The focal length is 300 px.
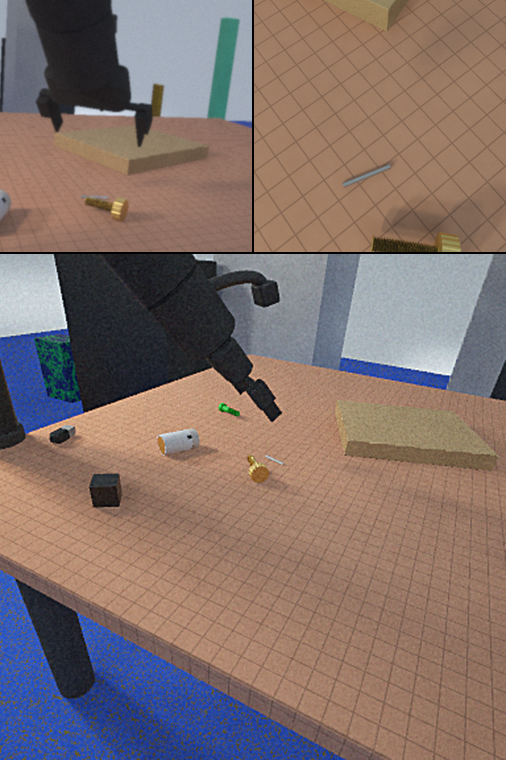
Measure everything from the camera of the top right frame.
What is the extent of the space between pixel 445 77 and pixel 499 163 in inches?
3.24

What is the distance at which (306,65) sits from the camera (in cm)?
25.6

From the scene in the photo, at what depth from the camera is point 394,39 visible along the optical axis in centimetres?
26.7

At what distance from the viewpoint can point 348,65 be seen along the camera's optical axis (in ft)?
0.845

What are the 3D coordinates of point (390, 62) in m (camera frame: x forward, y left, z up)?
(0.259, -0.008, 0.055)

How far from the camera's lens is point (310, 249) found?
210mm

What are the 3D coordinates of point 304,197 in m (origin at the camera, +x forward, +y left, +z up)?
(0.221, 0.056, -0.053)

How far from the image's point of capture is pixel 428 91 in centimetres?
25.2

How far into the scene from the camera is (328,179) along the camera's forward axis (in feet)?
0.741

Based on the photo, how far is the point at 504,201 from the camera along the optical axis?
225mm

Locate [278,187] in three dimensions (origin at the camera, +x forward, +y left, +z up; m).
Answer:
(0.223, 0.076, -0.047)

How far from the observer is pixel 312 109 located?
0.244m

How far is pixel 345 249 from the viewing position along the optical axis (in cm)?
21.1
